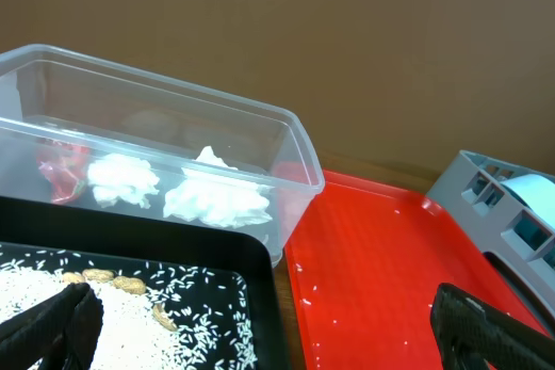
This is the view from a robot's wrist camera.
**In this picture, how far from the camera is the red serving tray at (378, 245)? Measure in cm. Leave out the unit.**
43.8

**how far sideways is the red serving tray from the tool tip
Measure in cm. Leave out the unit. Count right as positive.**
+14.2

